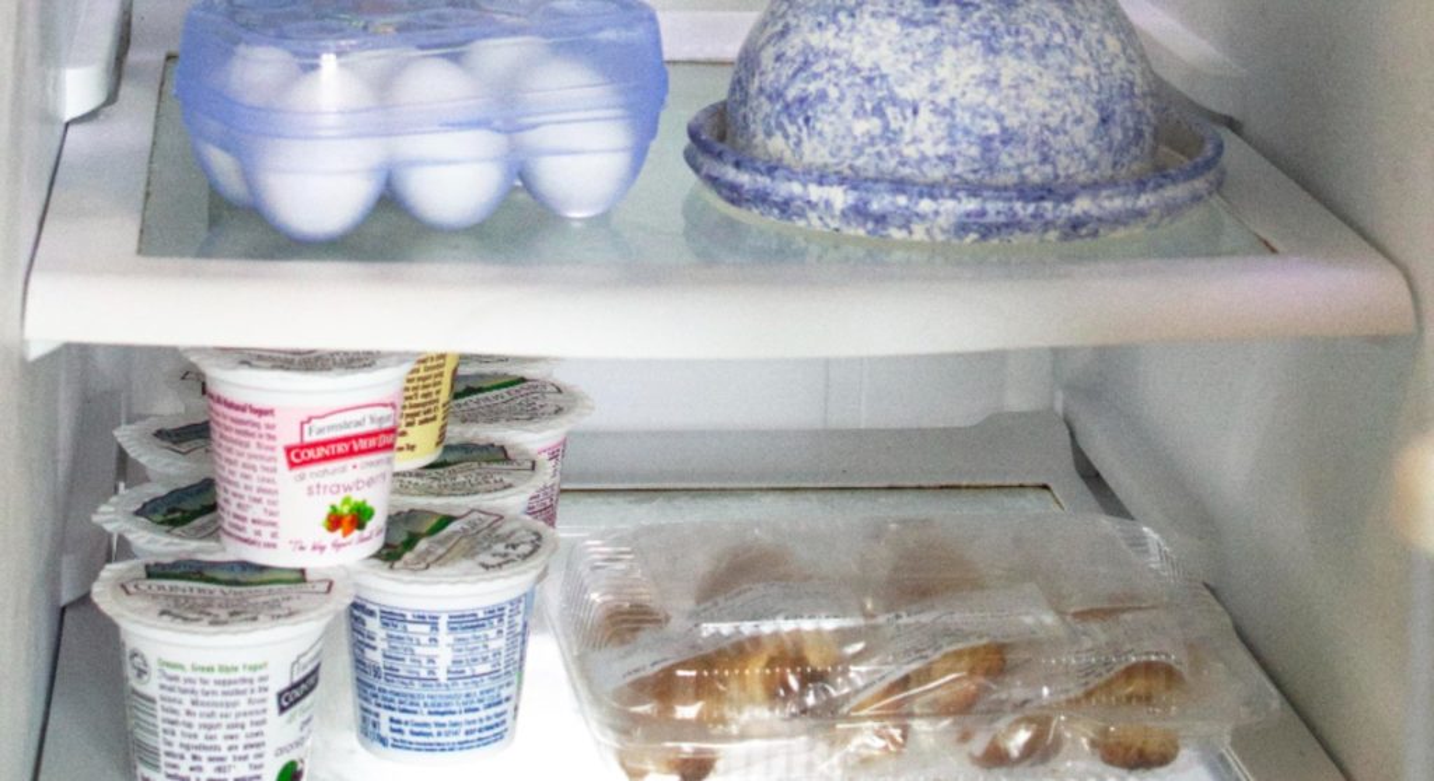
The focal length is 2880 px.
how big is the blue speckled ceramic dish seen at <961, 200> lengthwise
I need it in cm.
17.1 cm
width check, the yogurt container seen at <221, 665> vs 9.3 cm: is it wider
No
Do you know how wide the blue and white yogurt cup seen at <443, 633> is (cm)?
6.3 cm
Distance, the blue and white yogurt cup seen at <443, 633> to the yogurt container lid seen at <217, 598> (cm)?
8.1 cm
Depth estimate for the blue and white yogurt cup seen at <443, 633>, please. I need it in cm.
100.3 cm
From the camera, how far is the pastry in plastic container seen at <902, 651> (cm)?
104.4 cm
